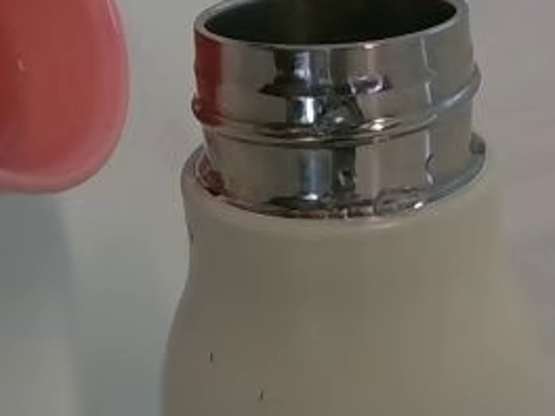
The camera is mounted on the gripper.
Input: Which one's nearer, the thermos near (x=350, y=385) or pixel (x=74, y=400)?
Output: Pretty sure it's the thermos near (x=350, y=385).
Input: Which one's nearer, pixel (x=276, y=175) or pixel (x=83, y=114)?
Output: Pretty sure it's pixel (x=276, y=175).
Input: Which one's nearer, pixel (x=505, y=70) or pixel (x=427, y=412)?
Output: Pretty sure it's pixel (x=427, y=412).
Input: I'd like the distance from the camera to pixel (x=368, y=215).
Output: 110 mm from the camera.
